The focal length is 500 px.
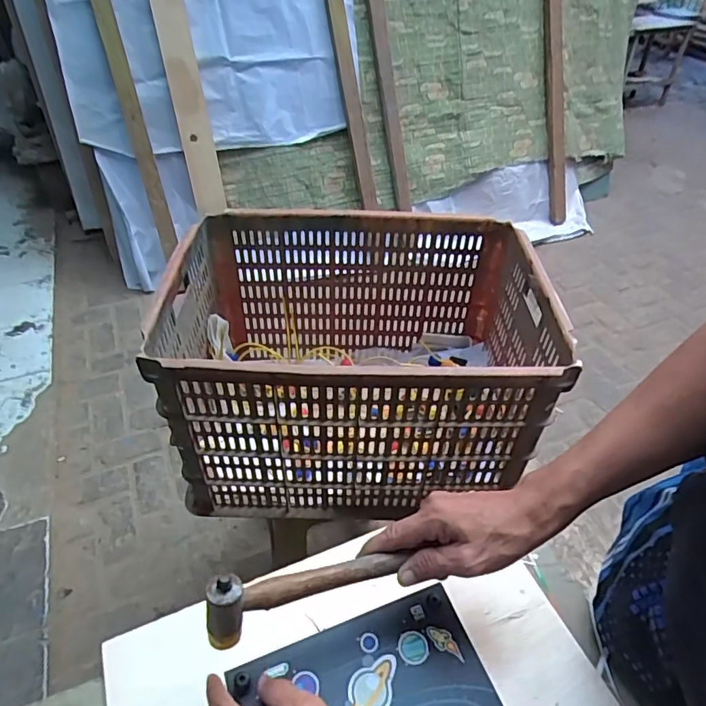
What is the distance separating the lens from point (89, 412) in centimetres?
161.0

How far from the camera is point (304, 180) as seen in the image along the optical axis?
210.6 centimetres

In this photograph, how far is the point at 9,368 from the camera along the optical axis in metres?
1.657

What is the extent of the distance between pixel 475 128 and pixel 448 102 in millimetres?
180

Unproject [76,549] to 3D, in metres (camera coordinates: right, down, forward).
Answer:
(-0.706, 0.503, 1.287)

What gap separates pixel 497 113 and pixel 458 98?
215 mm

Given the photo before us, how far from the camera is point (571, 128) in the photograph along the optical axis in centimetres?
242.9

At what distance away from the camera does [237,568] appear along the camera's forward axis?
1300mm

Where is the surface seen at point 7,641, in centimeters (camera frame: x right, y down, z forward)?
(-74.4, 62.0, 108.5)

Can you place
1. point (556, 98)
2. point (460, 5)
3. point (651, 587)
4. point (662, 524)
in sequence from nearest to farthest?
point (651, 587), point (662, 524), point (460, 5), point (556, 98)

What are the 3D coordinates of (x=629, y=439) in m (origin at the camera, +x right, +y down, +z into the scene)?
(0.211, 0.066, 0.384)

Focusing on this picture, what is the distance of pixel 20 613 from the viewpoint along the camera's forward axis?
1.125m

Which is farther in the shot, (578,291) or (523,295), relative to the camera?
(578,291)

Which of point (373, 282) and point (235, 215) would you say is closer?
point (235, 215)

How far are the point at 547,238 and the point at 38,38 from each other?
7.201 ft

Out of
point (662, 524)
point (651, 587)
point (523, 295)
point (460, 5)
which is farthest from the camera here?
point (460, 5)

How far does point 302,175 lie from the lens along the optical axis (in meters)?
2.086

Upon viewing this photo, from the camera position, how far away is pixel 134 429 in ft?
5.192

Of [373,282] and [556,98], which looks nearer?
[373,282]

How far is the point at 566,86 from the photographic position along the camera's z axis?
7.639 feet

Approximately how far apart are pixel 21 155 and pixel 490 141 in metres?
2.033

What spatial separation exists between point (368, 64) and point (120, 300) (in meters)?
1.373

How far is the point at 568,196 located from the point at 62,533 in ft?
8.307
